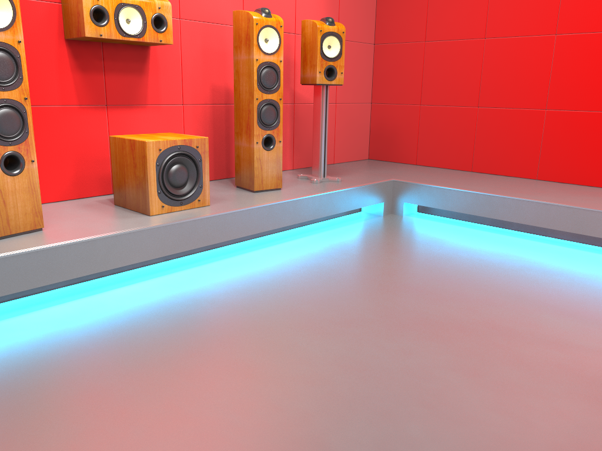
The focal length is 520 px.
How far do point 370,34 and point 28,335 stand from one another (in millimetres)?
3660

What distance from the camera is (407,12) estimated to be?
427cm

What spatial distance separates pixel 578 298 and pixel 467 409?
1.12 metres

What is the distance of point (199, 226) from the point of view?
2.51 m

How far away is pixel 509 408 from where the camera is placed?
1456 mm

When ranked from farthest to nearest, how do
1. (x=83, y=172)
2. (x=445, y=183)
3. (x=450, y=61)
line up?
(x=450, y=61) → (x=445, y=183) → (x=83, y=172)

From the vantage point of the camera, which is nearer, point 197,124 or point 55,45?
point 55,45

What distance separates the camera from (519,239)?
3.15 m

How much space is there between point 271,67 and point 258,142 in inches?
17.2

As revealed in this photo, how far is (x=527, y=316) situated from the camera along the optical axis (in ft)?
6.76

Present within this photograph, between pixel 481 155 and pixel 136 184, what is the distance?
8.84ft

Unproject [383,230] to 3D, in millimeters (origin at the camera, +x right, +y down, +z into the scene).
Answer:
(524, 32, 3305)

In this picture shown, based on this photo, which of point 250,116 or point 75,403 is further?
point 250,116

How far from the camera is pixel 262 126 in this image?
10.0 feet

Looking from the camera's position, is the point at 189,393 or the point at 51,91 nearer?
the point at 189,393

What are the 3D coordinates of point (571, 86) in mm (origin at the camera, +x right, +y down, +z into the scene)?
(1837, -948, 3538)

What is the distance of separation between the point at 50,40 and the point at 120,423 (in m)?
2.06

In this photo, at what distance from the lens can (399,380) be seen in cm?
159

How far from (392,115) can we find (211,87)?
5.92 ft

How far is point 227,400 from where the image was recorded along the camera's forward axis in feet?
4.81

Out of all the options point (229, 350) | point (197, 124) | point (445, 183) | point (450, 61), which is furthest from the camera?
point (450, 61)

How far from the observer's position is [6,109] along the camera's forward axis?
2022 millimetres

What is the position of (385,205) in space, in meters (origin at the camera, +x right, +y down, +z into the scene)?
(0.60, -0.14, 3.69)
